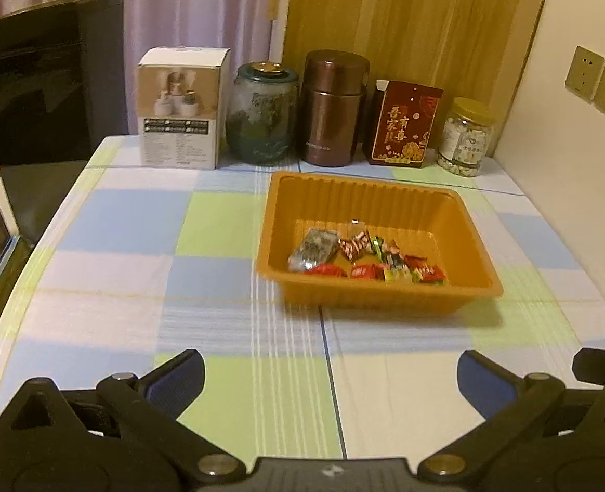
Operator: Determine whether the surface at (168, 214) or the surface at (311, 311) is closer to the camera. Reply in plain English.
Robot: The surface at (311, 311) sits closer.
Operator: Assess if the surface at (231, 429) is at a larger distance from the camera than the surface at (84, 114).
Robot: Nope.
Operator: camera to the surface at (219, 109) distance pls
Reply in plain English.
Robot: Looks like 58.4 cm.
Operator: What's the camera depth reading for the surface at (212, 215)? Reply in plain English.
Robot: Roughly 54.2 cm from the viewpoint.
